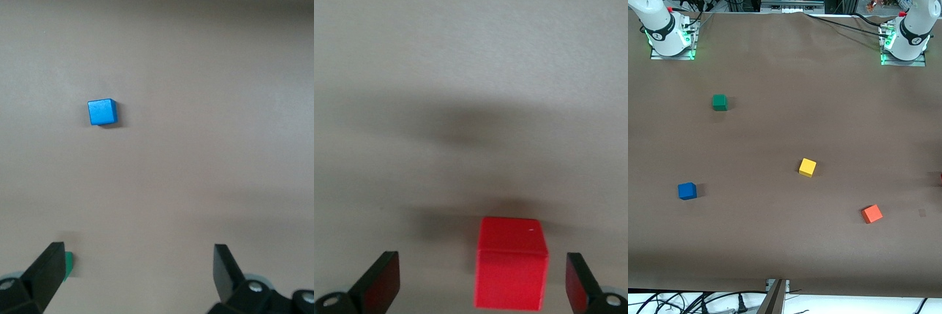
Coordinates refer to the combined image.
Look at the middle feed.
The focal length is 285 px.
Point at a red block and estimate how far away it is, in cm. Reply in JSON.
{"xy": [512, 273], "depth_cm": 19.6}
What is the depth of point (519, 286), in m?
0.20
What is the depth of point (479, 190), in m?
0.23
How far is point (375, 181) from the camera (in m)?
0.23
